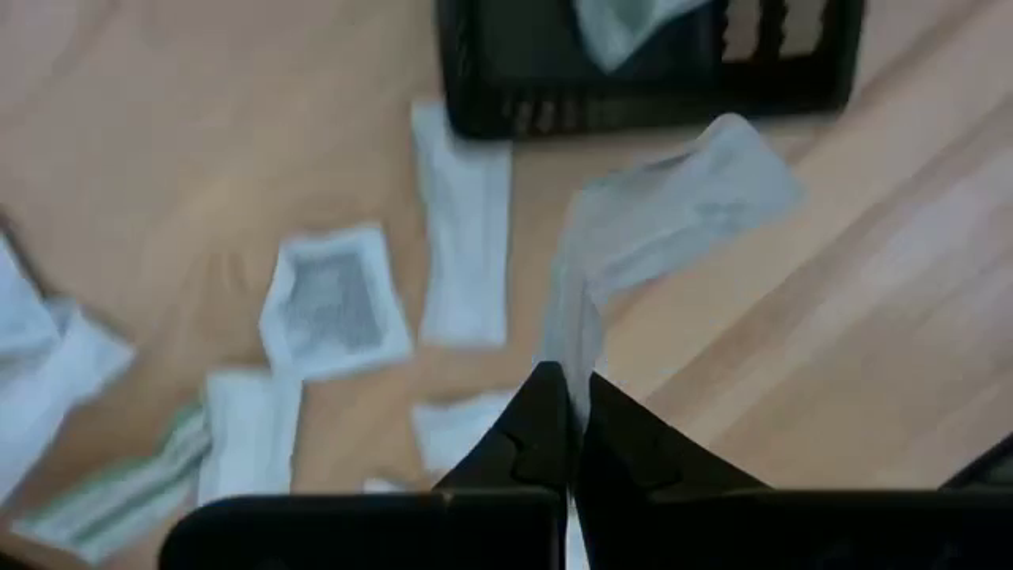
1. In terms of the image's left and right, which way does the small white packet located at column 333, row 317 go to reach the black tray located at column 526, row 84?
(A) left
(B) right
(B) right
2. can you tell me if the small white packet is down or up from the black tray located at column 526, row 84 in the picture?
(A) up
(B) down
(B) down
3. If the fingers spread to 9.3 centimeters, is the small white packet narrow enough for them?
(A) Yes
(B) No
(A) Yes
